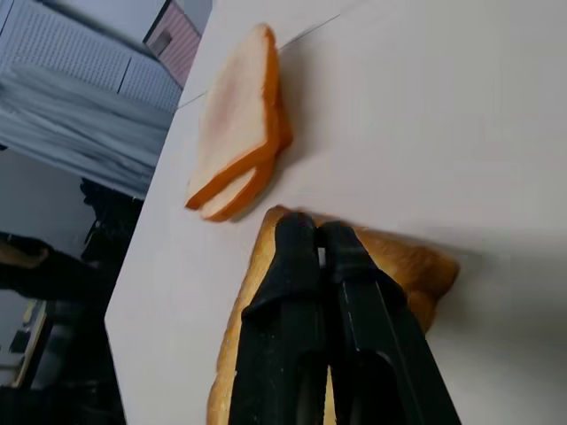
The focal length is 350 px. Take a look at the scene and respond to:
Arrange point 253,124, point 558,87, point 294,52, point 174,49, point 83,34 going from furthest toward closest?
point 83,34
point 174,49
point 294,52
point 253,124
point 558,87

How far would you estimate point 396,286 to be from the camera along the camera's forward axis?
0.227 ft

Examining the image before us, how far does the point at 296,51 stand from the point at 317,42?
2.8cm

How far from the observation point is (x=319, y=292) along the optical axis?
64mm

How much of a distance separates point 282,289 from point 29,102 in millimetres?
1354

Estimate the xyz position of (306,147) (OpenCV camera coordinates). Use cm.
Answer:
(1.8, -4.3, 22.7)

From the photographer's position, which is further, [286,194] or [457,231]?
[286,194]

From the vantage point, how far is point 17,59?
1066 millimetres

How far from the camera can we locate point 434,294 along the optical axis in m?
0.11

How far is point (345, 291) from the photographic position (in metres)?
0.07

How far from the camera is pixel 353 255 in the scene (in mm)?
75

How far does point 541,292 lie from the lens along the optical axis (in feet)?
0.33

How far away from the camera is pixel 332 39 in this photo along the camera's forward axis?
0.24m

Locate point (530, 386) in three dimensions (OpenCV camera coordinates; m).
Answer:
(0.071, 0.049, 0.097)

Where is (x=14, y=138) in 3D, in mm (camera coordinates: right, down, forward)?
(-849, -239, 1102)

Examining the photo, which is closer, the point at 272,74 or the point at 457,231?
the point at 457,231

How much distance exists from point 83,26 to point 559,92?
4.517ft

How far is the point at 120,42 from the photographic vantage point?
1.19 meters

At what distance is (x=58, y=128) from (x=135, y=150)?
24.5cm

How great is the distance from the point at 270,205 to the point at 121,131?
3.788ft

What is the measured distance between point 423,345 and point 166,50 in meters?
1.10

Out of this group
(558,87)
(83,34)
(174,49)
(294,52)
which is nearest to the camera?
(558,87)

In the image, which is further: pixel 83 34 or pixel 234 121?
pixel 83 34
